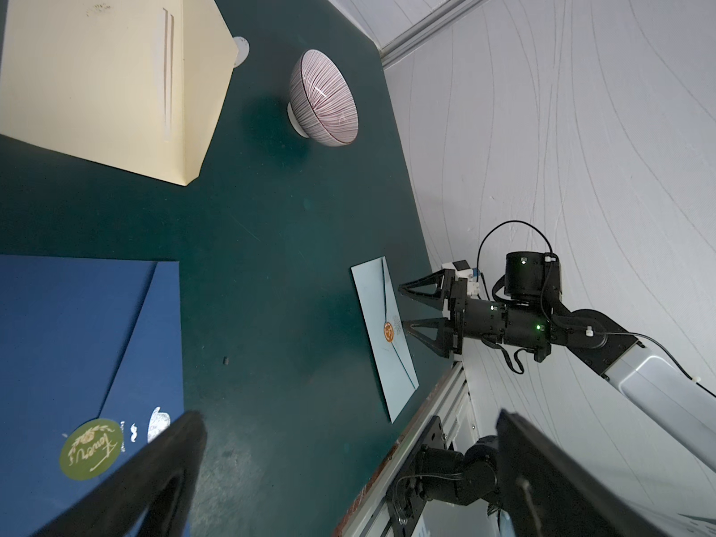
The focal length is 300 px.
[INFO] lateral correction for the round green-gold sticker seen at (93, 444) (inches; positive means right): -6.2
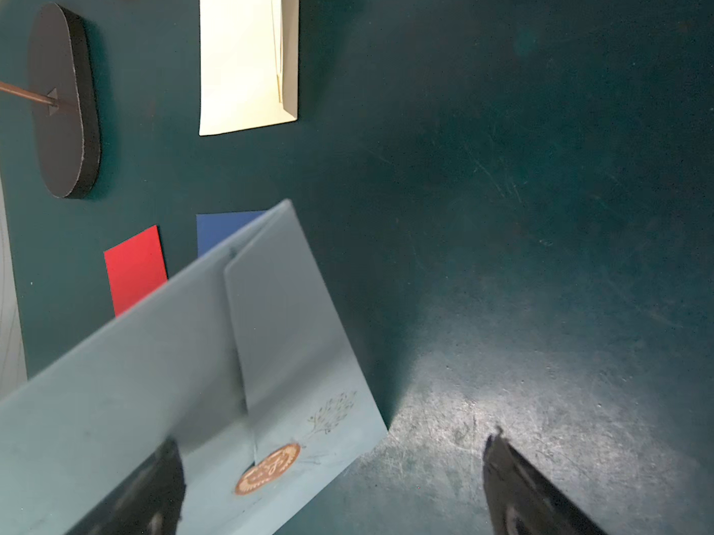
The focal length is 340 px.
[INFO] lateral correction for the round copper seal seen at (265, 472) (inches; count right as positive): -1.1
